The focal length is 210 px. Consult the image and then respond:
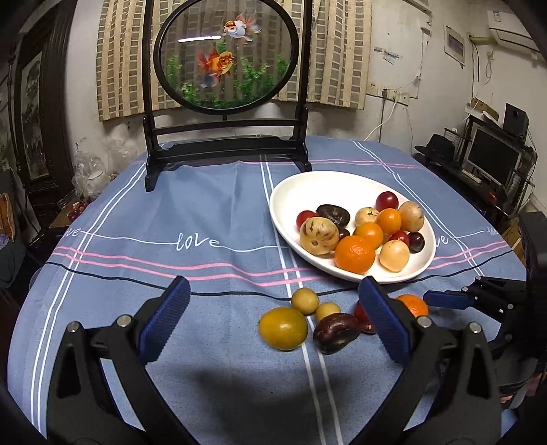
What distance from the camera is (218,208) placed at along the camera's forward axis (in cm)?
31.9

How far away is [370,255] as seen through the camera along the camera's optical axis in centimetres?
20.3

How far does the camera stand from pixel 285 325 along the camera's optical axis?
15.1 cm

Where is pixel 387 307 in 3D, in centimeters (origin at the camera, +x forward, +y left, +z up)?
(7.7, -5.1, -4.0)

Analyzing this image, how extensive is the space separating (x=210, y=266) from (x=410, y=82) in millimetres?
1461

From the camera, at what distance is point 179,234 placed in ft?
0.877

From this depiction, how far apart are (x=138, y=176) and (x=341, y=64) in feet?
3.159

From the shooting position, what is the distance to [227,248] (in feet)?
0.836

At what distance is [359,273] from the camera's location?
20.4 centimetres

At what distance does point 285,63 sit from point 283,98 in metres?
0.588

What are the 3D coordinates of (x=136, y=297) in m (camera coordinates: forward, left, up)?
(0.180, 0.149, -0.087)

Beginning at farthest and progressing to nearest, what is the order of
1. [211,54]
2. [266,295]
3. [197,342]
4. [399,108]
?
1. [399,108]
2. [211,54]
3. [266,295]
4. [197,342]

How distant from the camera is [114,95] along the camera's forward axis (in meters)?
0.716

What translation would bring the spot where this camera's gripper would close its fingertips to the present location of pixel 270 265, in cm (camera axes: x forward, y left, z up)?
(10.6, 0.3, -2.1)

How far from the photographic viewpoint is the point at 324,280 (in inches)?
8.61

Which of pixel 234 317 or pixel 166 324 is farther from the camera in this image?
pixel 234 317

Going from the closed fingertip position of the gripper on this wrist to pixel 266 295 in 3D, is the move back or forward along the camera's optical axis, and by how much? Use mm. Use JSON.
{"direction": "forward", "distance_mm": 74}

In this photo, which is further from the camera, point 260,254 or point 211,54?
point 211,54

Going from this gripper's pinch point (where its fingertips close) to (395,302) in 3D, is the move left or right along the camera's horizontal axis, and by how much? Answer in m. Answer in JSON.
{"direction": "right", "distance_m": 0.056}

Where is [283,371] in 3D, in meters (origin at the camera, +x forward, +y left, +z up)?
(0.143, -0.009, -0.132)

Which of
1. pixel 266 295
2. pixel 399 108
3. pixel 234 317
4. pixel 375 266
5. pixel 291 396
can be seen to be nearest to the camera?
pixel 291 396

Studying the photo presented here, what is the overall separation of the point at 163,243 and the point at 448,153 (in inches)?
56.54

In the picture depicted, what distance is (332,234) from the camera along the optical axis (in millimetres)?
218

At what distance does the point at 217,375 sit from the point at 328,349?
0.095 meters

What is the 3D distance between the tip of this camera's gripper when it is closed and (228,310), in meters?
0.092

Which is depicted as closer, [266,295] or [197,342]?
[197,342]

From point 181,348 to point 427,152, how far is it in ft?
4.698
